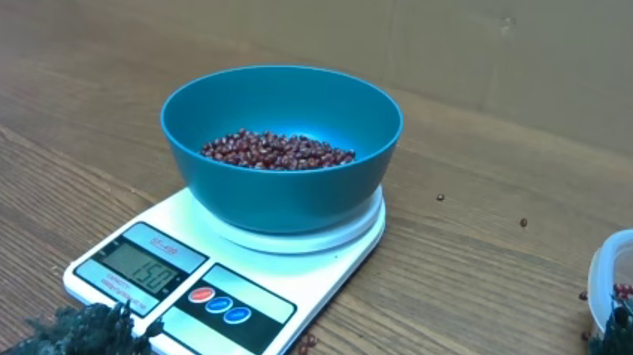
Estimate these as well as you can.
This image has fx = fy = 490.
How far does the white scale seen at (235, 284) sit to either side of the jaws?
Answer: Left: 86 mm
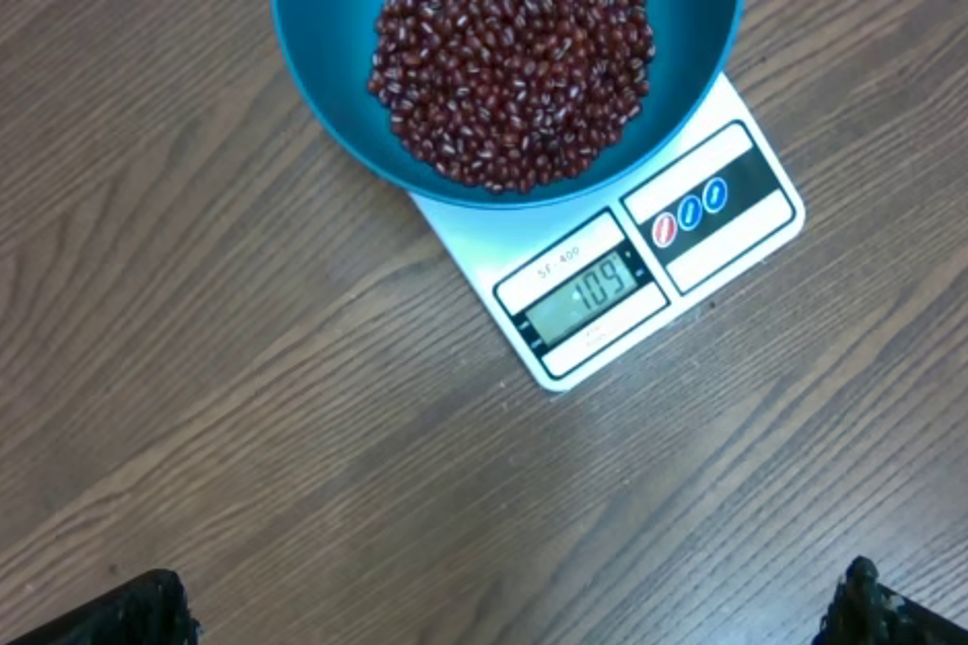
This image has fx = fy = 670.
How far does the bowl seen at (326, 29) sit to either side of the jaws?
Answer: Left: 76 mm
